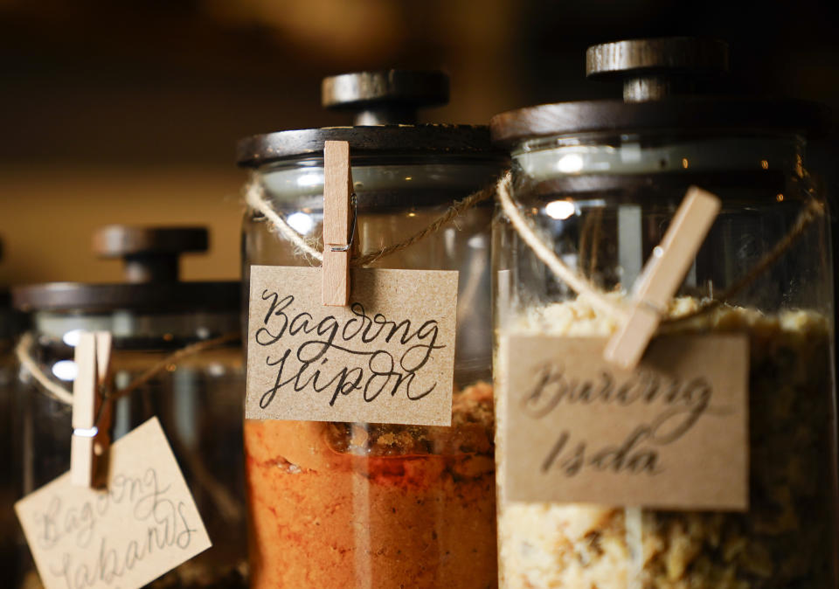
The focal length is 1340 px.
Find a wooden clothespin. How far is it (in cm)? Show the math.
Position in the image: (662, 277)
Edges: (619, 364), (706, 191)
Apparent size = √((706 - 619)² + (364 - 191)²) = 194 px
Physical size ≈ 6.9 cm
Distance from the camera = focal length × physical size / apparent size = 1340 × 6.9 / 194 = 47.7 cm
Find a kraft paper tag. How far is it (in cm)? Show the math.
Position in the image: (628, 422)
Edges: (504, 420), (747, 427)
Apparent size = √((747 - 504)² + (427 - 420)²) = 243 px
Physical size ≈ 8.8 cm
Distance from the camera = focal length × physical size / apparent size = 1340 × 8.8 / 243 = 48.5 cm
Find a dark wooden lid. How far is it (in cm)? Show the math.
Position in the image: (660, 116)
Edges: (489, 121), (825, 111)
Apparent size = √((825 - 489)² + (121 - 111)²) = 336 px
Physical size ≈ 12.4 cm
Distance from the camera = focal length × physical size / apparent size = 1340 × 12.4 / 336 = 49.5 cm
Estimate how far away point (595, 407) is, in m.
0.486
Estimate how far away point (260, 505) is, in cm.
60.0
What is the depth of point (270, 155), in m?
0.574
